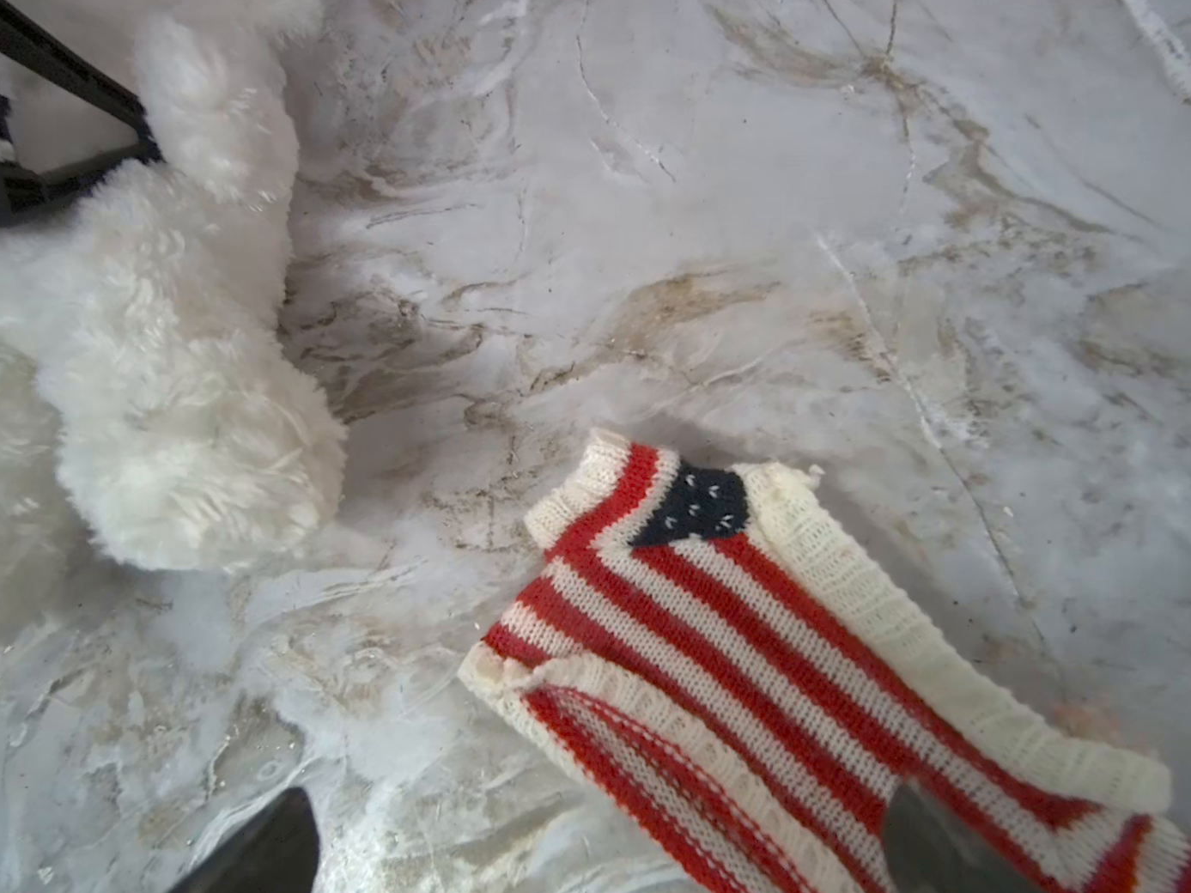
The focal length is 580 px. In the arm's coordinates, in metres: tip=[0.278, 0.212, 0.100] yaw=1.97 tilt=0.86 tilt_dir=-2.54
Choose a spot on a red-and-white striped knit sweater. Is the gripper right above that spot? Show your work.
Red-and-white striped knit sweater: pixel (720, 666)
Spot straight below the gripper: (659, 778)
Error right in the picture: about 0.020 m
Error up in the picture: about 0.029 m
Picture right, in the arm's axes = (cos(yaw), sin(yaw)) = (cos(1.97), sin(1.97)) = (-0.389, 0.921)
Picture up, in the arm's axes = (-sin(yaw), cos(yaw)) = (-0.921, -0.389)
Move = error right * picture right + error up * picture up = 0.020 * (-0.389, 0.921) + 0.029 * (-0.921, -0.389) = (-0.034, 0.007) m
Target = tip + move = (0.278, 0.212) + (-0.034, 0.007) = (0.244, 0.219) m
Length of the move = sqrt((-0.034)^2 + 0.007^2) = 0.035 m
Lined up (within 0.02 m)? 0.035 >= 0.02, so no
